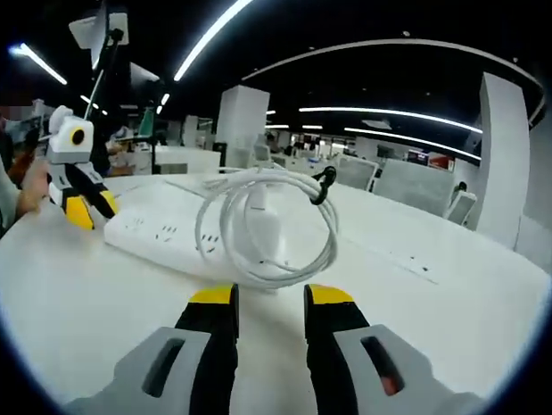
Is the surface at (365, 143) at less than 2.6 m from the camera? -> no
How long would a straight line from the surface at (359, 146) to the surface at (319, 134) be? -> 1.12 m
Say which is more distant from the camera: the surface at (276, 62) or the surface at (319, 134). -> the surface at (319, 134)
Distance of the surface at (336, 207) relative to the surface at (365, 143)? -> 4.63 m
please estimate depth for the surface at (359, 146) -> 4.32 m
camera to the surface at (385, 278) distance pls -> 0.18 m
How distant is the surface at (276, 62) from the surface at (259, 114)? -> 1.72 m
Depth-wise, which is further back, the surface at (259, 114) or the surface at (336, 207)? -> the surface at (259, 114)
